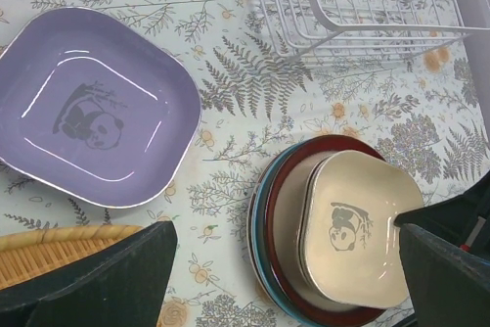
If the camera turned away from the lilac dish @ 92,111 by mistake, from which edge of the view would the lilac dish @ 92,111 leave, right or left?
Answer:
Left
Turning the image 90 degrees counterclockwise, in which half would the lilac dish @ 92,111 land, top or bottom?
Answer:
Bottom
